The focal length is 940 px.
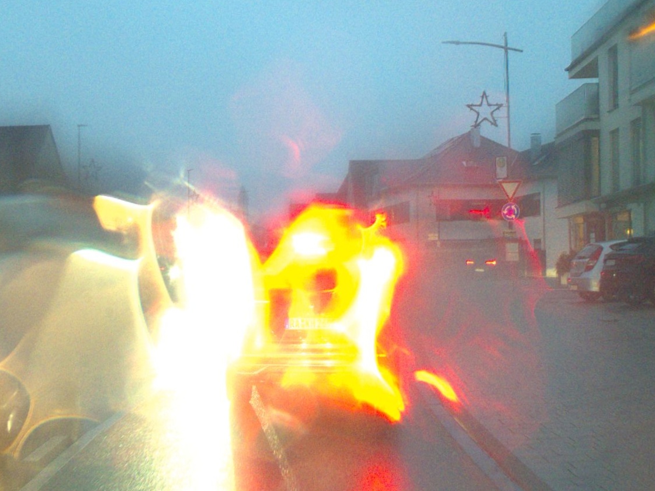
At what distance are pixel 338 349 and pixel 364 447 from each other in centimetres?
136

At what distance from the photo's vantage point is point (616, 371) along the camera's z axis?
39.2 feet

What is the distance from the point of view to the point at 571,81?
4376 cm

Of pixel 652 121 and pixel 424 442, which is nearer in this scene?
pixel 424 442

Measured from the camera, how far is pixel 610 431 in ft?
26.7

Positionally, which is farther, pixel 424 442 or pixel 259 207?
pixel 259 207

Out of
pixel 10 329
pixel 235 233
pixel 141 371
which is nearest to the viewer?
pixel 10 329

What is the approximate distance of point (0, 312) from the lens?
900 centimetres

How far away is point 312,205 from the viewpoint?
920 centimetres

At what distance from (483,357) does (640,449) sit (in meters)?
6.24

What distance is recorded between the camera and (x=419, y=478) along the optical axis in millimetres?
6615

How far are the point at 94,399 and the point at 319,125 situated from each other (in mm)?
3976

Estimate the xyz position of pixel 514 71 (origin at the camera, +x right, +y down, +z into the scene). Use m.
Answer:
(6.36, -5.66, 32.81)

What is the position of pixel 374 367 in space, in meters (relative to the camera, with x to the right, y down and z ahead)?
(0.45, 1.11, 9.02)

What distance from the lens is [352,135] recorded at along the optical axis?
9046 millimetres

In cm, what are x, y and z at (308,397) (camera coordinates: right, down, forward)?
(-18, 138, 895)

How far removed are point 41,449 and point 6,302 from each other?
103 inches

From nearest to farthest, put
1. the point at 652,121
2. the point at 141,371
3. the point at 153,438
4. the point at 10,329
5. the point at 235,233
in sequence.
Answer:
the point at 153,438 → the point at 10,329 → the point at 235,233 → the point at 141,371 → the point at 652,121

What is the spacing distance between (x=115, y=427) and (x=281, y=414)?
1.60m

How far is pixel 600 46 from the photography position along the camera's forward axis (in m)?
38.9

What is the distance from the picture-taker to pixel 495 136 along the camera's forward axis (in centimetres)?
3309

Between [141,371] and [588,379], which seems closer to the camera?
[588,379]

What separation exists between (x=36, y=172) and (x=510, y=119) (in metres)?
53.5
